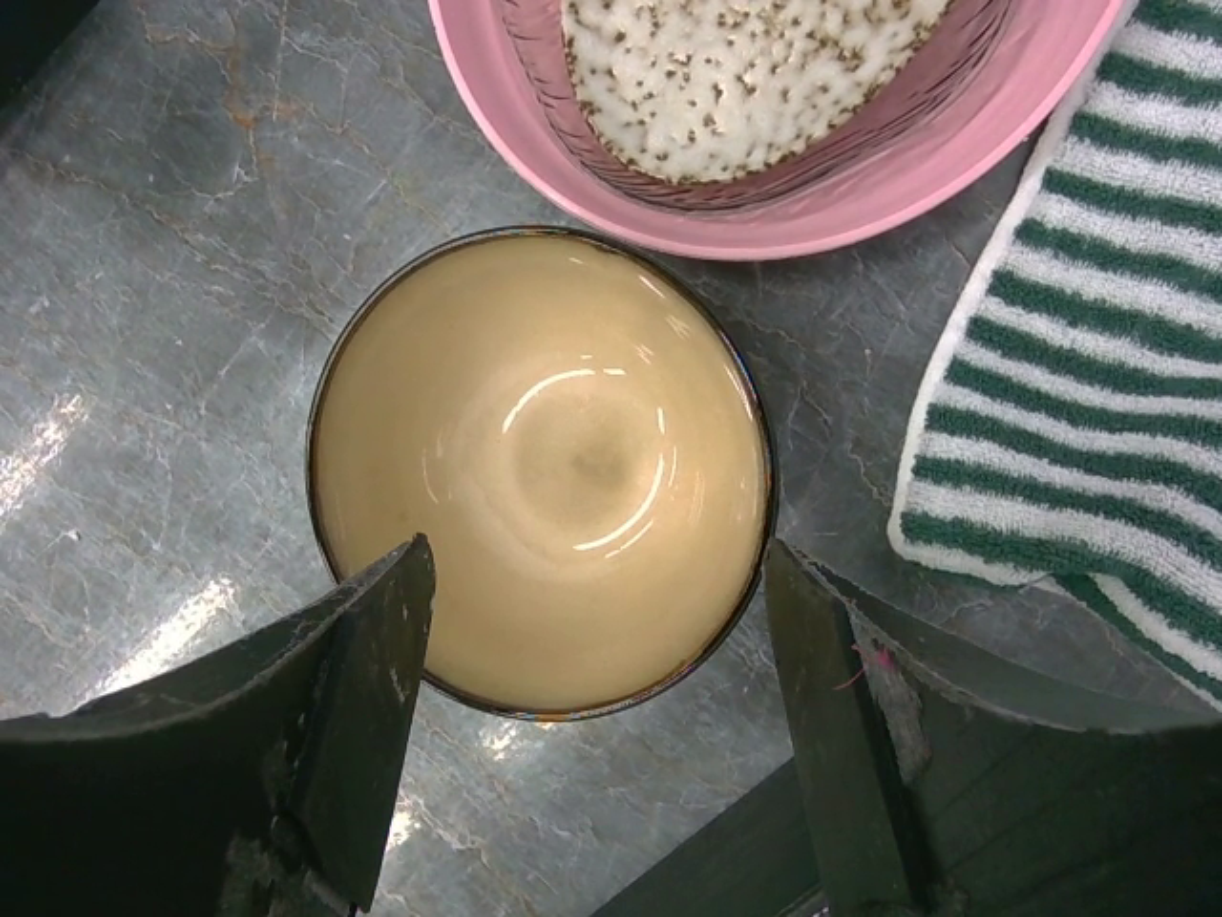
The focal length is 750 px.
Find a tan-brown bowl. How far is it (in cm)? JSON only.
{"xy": [531, 402], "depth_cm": 24.8}
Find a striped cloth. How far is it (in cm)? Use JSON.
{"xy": [1062, 463], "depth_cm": 20.0}
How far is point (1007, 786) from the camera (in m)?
0.060
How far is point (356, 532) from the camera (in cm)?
21.5
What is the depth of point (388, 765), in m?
0.118
